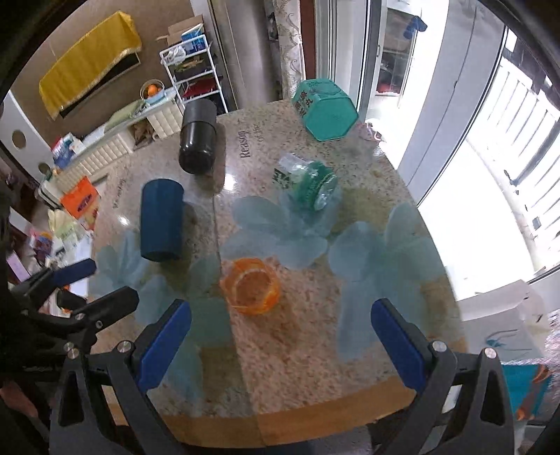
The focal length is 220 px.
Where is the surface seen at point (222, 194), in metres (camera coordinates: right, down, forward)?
(-0.101, -0.074, 0.349)

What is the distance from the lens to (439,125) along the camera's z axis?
451 mm

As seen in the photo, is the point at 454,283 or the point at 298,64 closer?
the point at 454,283

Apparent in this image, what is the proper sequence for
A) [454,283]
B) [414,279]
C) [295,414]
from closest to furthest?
[295,414]
[414,279]
[454,283]

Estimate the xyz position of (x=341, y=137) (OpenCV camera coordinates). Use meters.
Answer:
(0.116, -0.199, 0.380)

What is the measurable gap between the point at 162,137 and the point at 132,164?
4.513 ft

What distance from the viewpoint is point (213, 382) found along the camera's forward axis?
231 mm

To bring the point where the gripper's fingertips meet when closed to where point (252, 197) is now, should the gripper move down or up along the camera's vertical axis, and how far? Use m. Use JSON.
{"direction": "up", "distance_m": 0.103}

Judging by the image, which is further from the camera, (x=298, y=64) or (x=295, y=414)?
(x=298, y=64)

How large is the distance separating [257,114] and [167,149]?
22.7 centimetres

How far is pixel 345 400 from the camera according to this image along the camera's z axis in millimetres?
207

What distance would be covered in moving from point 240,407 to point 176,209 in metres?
0.300

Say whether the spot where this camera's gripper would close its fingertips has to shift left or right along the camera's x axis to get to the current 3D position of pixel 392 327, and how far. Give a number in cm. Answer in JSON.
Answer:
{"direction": "right", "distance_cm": 4.9}

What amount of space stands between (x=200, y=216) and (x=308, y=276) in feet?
0.645

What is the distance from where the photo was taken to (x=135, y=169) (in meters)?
0.417

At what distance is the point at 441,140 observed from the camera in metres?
0.469

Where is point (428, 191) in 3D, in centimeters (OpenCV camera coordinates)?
(52.7, -17.1, 63.5)

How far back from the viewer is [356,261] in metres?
0.282

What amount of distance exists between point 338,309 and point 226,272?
16.0 centimetres

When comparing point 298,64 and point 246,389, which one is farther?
point 298,64

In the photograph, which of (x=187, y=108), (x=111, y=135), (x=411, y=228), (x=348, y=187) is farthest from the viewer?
(x=111, y=135)

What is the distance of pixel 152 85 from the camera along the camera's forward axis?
3.611 feet

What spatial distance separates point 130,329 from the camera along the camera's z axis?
0.266 metres

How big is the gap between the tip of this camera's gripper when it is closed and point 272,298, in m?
0.134

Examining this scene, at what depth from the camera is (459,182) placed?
515 millimetres

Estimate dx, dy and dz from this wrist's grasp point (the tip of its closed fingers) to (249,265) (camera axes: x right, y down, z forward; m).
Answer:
(-0.045, -0.002, 0.154)

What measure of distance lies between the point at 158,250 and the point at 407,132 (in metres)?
1.860
